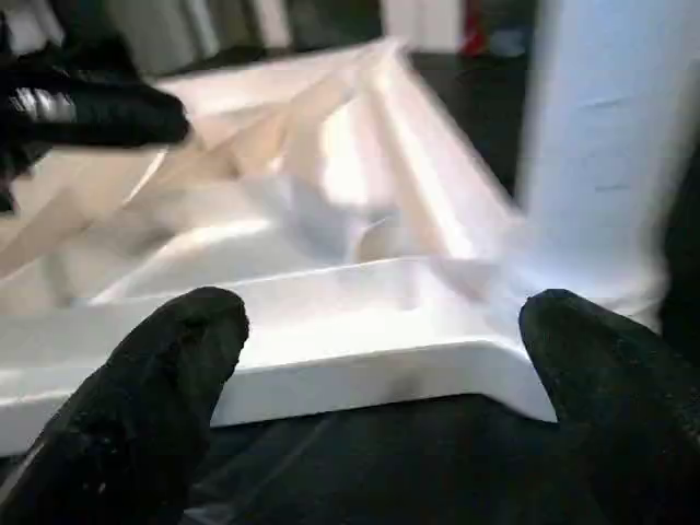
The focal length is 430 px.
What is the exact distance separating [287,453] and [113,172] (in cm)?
28.8

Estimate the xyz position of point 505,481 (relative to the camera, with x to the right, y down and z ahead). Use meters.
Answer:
(0.056, 0.075, 0.146)

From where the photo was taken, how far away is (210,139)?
40.6 cm

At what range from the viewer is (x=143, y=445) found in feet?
0.201

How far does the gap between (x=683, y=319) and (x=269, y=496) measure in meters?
0.194

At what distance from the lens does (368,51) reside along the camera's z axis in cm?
53.5

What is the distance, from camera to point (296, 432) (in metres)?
0.176

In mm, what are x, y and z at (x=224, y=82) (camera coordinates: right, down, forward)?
(-145, -224, 522)

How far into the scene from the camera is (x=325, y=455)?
0.544 ft

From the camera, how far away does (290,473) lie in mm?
163

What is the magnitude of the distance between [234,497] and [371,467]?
2.05 inches

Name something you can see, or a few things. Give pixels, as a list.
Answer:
- upright leg (596,143)

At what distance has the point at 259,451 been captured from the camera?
0.173 metres

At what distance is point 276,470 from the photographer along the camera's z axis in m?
0.165
